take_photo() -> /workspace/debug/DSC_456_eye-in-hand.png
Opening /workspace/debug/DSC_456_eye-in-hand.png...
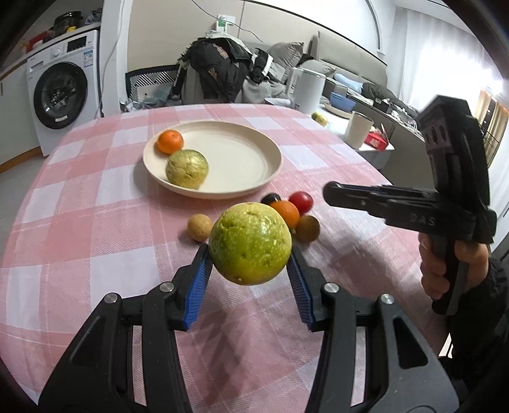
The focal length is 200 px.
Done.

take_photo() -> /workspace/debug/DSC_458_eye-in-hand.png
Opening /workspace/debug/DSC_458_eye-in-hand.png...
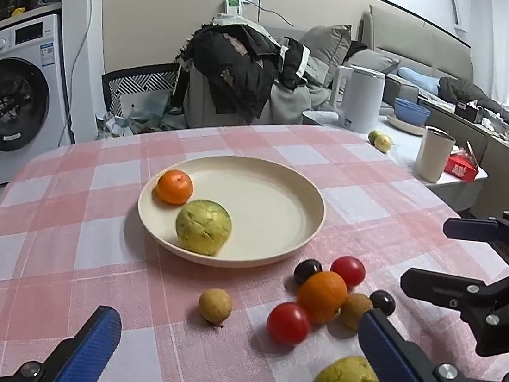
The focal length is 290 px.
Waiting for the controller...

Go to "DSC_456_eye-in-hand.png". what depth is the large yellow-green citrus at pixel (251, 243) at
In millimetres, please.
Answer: It's about 97 mm away.
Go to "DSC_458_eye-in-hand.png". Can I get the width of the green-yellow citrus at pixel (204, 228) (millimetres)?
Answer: Something like 56 mm.
